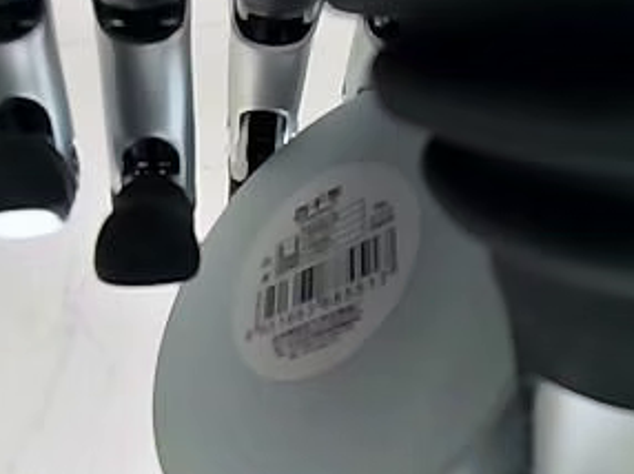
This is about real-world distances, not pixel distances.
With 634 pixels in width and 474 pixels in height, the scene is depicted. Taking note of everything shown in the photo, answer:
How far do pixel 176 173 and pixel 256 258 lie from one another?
0.03 metres

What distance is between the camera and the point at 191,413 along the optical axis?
0.12m

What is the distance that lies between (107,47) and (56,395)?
2.477ft

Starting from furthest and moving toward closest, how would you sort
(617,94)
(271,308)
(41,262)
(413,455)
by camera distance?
(41,262) → (271,308) → (413,455) → (617,94)

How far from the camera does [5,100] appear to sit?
11.3cm

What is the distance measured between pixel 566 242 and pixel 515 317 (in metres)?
0.01

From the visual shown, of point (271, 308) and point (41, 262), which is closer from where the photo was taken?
point (271, 308)

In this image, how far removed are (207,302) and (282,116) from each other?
42 millimetres

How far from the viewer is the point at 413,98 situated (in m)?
0.07

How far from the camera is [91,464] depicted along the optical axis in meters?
0.79

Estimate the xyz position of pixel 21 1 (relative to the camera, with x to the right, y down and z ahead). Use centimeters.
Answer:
(-4.4, -3.5, 10.3)

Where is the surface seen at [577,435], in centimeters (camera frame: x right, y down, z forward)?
(2.8, 2.2, 7.5)

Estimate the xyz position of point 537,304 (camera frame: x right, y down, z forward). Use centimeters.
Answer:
(2.2, 0.7, 7.1)

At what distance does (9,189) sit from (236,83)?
0.166ft

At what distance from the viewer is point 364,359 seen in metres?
0.09

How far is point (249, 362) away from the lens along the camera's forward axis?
0.11 metres

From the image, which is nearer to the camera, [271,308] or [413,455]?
[413,455]

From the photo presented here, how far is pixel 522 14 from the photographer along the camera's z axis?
0.194 feet

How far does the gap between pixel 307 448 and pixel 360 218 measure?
36 mm

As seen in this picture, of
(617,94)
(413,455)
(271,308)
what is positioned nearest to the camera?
(617,94)

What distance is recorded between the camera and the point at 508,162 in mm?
67

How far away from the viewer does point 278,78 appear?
0.445 feet
